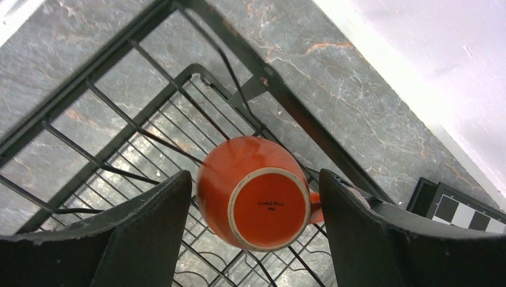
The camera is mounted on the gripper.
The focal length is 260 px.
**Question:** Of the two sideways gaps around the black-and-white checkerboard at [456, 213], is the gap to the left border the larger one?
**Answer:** yes

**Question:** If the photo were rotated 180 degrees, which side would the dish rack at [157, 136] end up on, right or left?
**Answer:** right

